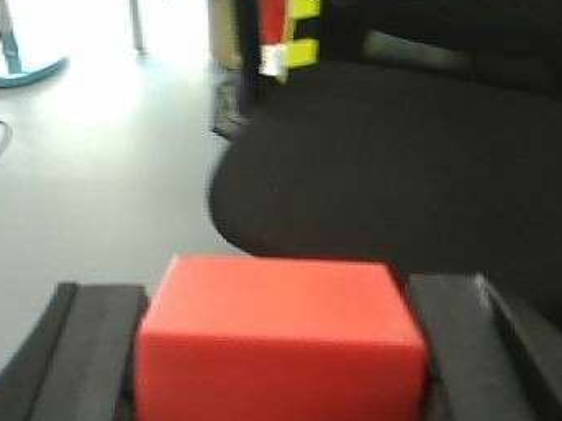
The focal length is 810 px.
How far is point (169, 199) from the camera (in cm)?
167.8
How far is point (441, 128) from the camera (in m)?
1.093
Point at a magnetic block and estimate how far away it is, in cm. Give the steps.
Position in the image: (279, 367)
Endpoints: (136, 394), (420, 394)
Apparent size = 420 - 136 = 284 px
True size: about 3.1 cm
Distance from the camera = focal length * true size / apparent size = 810 * 3.1 / 284 = 8.8 cm
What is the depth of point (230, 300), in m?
0.094
